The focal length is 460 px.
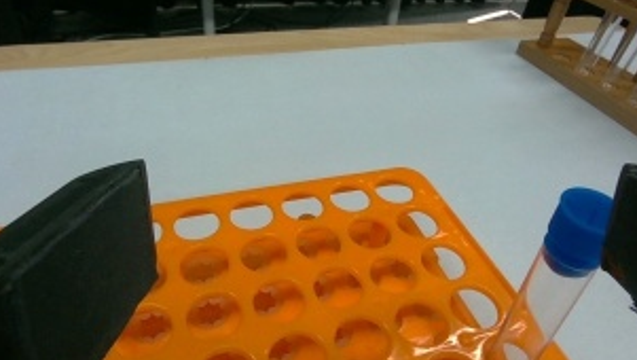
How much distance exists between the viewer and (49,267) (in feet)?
0.199

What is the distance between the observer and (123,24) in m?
1.669

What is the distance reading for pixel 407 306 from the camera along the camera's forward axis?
167mm

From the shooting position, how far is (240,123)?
0.336 m

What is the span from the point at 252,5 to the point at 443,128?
6.602ft

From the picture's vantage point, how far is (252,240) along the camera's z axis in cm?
18.5

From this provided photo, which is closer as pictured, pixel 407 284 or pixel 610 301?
pixel 407 284

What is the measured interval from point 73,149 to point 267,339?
0.708ft

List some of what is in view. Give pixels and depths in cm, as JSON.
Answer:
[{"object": "orange rack", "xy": [310, 278], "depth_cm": 17.1}]

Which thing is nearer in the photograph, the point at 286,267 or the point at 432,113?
the point at 286,267

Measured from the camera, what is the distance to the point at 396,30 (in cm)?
55.6

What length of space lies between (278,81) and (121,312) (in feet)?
1.079

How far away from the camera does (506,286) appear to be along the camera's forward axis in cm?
17.5

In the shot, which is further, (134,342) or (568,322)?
(568,322)

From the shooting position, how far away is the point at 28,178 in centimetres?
27.4

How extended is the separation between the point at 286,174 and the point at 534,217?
0.157 metres

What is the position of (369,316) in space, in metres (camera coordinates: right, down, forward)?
(0.018, 0.048, 0.162)

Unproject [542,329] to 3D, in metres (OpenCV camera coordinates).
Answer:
(0.066, 0.044, 0.134)
